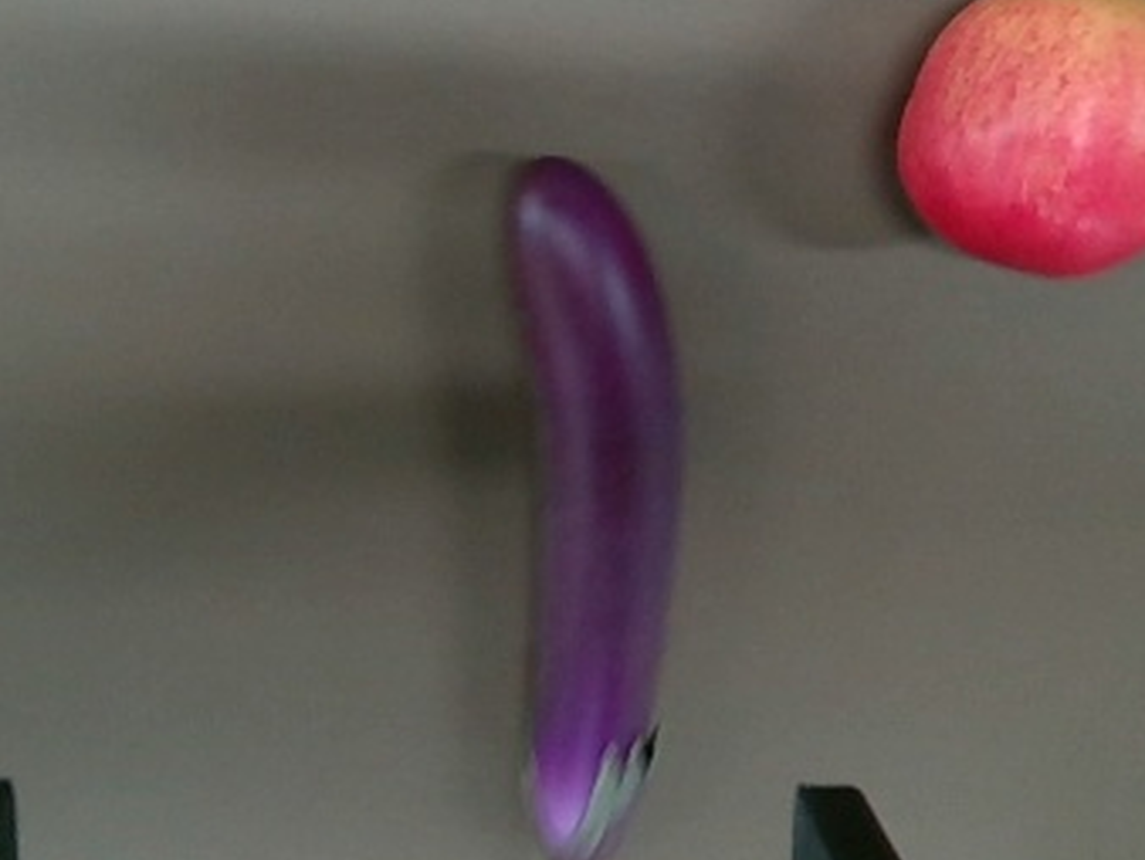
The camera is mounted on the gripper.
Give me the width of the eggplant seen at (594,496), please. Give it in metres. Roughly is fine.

0.04 m

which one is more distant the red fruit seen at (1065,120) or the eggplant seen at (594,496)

The eggplant

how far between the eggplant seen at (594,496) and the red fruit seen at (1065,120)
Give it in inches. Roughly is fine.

6 in

